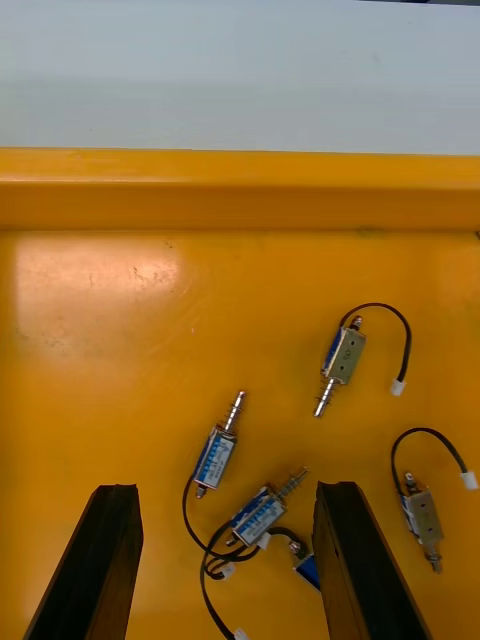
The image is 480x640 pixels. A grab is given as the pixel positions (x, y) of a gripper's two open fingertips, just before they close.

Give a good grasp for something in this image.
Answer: [[388, 532], [446, 509]]

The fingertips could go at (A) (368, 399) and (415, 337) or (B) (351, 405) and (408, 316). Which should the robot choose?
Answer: A

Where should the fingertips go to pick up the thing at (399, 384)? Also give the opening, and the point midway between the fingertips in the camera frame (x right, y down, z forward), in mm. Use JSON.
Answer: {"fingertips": [[375, 351], [412, 377]], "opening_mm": 27, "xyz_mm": [95, 32, 228]}

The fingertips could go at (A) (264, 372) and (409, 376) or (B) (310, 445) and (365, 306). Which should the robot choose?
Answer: B

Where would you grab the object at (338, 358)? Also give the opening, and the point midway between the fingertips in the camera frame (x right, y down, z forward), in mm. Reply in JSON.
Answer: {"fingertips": [[302, 359], [360, 384]], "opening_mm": 37, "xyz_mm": [58, 36, 227]}

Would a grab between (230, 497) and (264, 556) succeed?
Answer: Yes

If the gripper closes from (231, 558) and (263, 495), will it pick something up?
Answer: No

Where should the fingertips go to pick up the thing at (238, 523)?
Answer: [[235, 484], [275, 556]]

